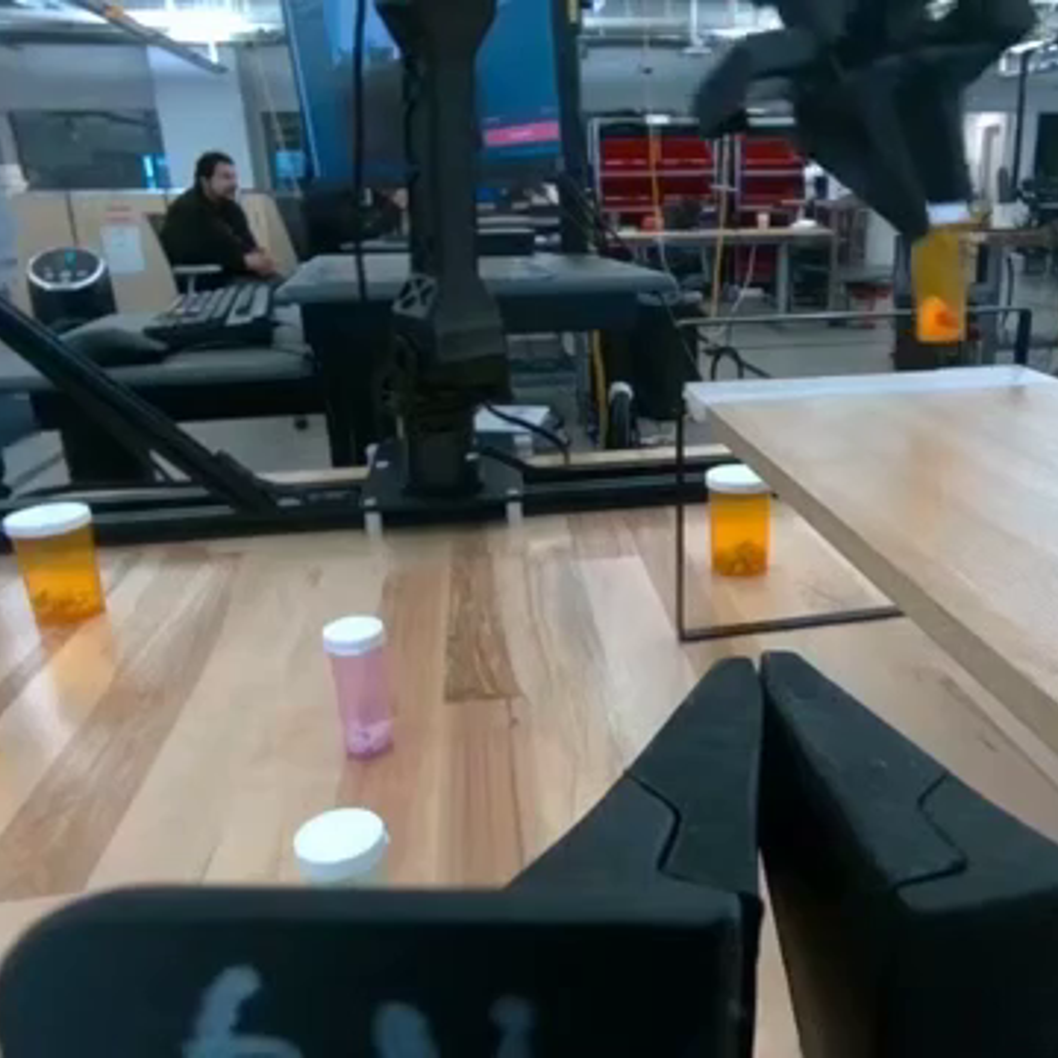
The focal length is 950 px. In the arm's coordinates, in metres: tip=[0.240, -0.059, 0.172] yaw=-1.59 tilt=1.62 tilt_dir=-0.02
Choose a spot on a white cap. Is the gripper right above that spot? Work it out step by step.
White cap: pixel (342, 839)
Spot straight below the gripper: below the image
Error right in the image ~ -0.111 m
Error up in the image ~ 0.144 m
Image right, in the arm's axes = (cos(yaw), sin(yaw)) = (cos(-1.59), sin(-1.59)) = (-0.019, -1.000)
Image up, in the arm's axes = (-sin(yaw), cos(yaw)) = (1.000, -0.019)
Move = error right * image right + error up * image up = -0.111 * (-0.019, -1.000) + 0.144 * (1.000, -0.019) = (0.146, 0.108) m
New position = tip + move = (0.240, -0.059) + (0.146, 0.108) = (0.386, 0.049) m
Distance to move = sqrt(0.146**2 + 0.108**2) = 0.182 m
Lined up (within 0.02 m)? 0.182 >= 0.02, so no
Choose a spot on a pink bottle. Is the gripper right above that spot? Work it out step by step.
Pink bottle: pixel (354, 633)
Spot straight below the gripper: below the image
Error right in the image ~ -0.153 m
Error up in the image ~ 0.289 m
Image right, in the arm's axes = (cos(yaw), sin(yaw)) = (cos(-1.59), sin(-1.59)) = (-0.019, -1.000)
Image up, in the arm's axes = (-sin(yaw), cos(yaw)) = (1.000, -0.019)
Move = error right * image right + error up * image up = -0.153 * (-0.019, -1.000) + 0.289 * (1.000, -0.019) = (0.292, 0.148) m
New position = tip + move = (0.240, -0.059) + (0.292, 0.148) = (0.532, 0.089) m
Distance to move = sqrt(0.292**2 + 0.148**2) = 0.327 m
Lined up (within 0.02 m)? 0.327 >= 0.02, so no
